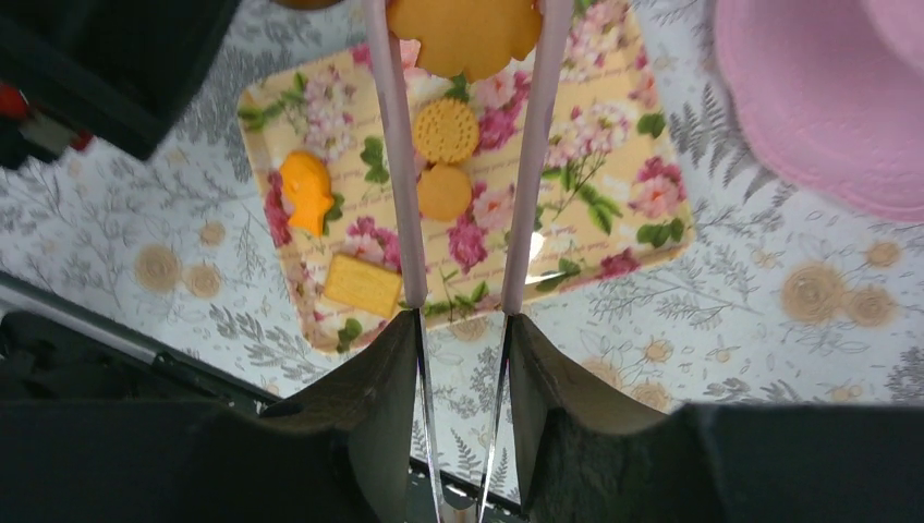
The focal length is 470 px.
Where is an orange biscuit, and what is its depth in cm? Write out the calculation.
Location: (444, 136)
Opposite edges: (445, 98), (445, 162)
Span in the image = 162 - 98 = 64 px
True span ~ 4.6 cm
Depth = focal length * true span / span in the image = 470 * 4.6 / 64 = 33.8 cm
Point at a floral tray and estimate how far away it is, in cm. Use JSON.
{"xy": [614, 228], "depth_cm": 34.6}
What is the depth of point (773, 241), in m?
0.341
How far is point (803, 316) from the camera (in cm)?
34.2
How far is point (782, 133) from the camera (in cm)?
33.6
